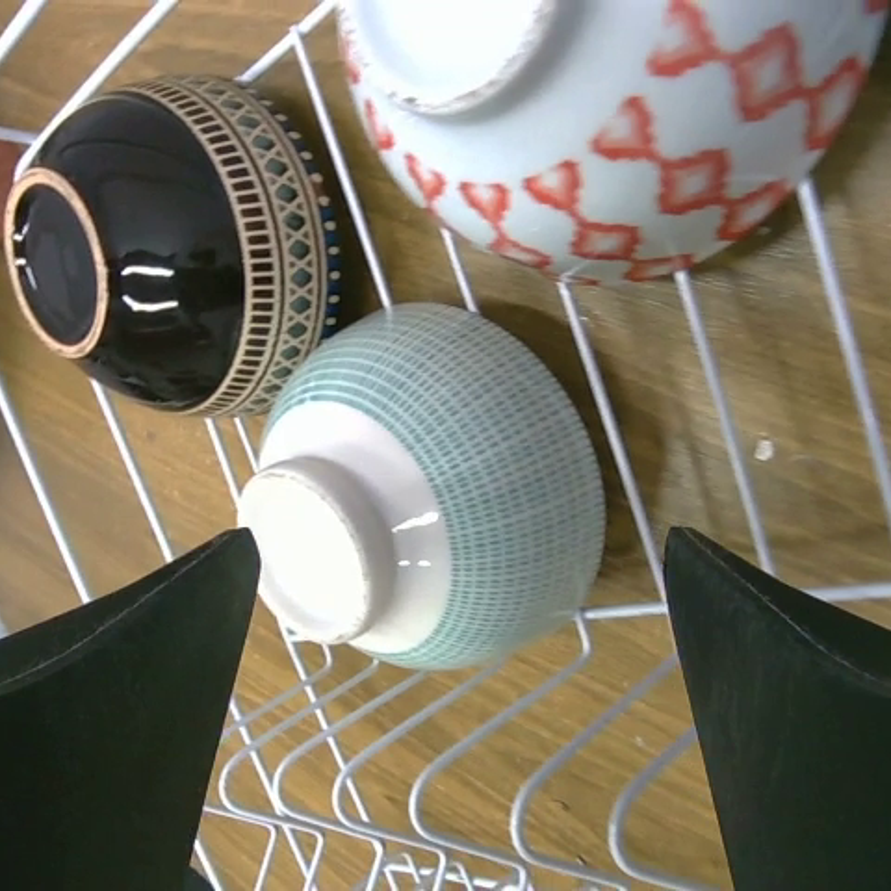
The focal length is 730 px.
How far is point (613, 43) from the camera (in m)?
0.115
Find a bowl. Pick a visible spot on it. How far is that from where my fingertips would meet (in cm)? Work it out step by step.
Where the fingertips would meet: pixel (457, 546), depth ≈ 14.9 cm
Bowl: pixel (422, 509), depth ≈ 17.9 cm
Forward = object depth − fingertip depth = 17.9 − 14.9 = 3.0 cm
Right of the fingertips ≈ -1.0 cm
Down from the fingertips ≈ -0.5 cm
Distance = √(forward² + right² + down²) = √(3.0² + (-1.0)² + (-0.5)²) = 3.2 cm
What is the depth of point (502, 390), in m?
0.184
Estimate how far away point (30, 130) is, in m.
0.326
